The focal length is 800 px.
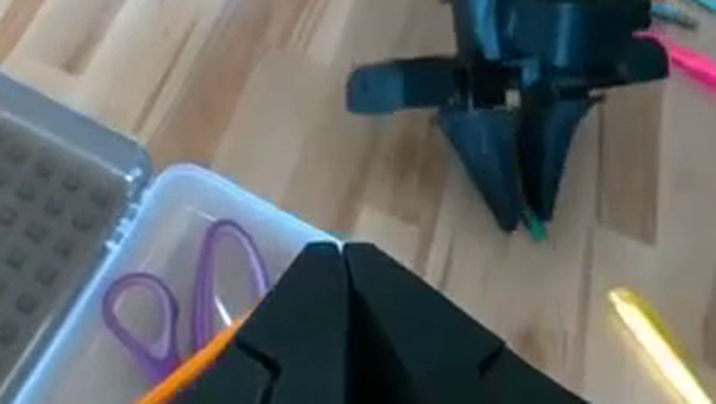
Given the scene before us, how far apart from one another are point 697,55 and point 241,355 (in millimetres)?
588

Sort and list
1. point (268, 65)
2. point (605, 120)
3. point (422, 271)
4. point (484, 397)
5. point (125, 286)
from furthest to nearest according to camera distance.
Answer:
1. point (605, 120)
2. point (268, 65)
3. point (422, 271)
4. point (125, 286)
5. point (484, 397)

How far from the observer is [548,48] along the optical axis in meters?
0.428

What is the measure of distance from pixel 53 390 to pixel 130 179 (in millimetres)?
118

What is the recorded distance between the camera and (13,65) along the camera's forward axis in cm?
44.6

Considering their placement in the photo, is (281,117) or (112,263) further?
(281,117)

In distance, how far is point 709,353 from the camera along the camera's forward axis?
1.576 ft

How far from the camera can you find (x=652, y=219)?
20.33 inches

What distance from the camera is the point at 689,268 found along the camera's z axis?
506 millimetres

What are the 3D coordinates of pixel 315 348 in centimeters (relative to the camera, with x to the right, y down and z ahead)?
(-0.4, 1.4, 7.6)

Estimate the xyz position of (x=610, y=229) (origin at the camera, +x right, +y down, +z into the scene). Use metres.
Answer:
(0.152, 0.016, 0.505)

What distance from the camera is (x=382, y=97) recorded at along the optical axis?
43.9 cm

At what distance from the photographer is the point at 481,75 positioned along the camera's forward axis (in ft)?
1.513

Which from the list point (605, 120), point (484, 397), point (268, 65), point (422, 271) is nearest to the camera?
point (484, 397)

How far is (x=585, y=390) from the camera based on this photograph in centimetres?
44.9

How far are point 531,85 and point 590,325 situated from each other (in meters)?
0.139

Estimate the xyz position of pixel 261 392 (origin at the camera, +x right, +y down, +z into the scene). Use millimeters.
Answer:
(-8, 16, 67)

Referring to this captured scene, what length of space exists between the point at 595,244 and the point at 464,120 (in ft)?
0.371

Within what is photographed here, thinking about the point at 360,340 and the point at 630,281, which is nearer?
the point at 360,340

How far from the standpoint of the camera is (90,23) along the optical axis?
47.4cm

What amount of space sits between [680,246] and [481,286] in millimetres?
139

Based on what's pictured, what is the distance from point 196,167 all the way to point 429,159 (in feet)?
0.464
